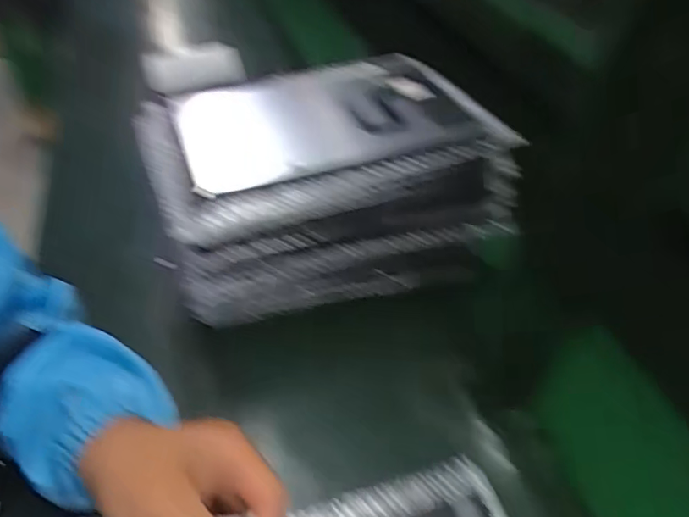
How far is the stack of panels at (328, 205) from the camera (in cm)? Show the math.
Edge pixels: (162, 215), (527, 144)
Actual span ≈ 33.6 cm
Span in pixels = sqrt((527 - 162)^2 + (215 - 144)^2) = 372 px
Focal length ≈ 550 px
Distance = focal length * actual span / span in pixels = 550 * 33.6 / 372 = 49.7 cm
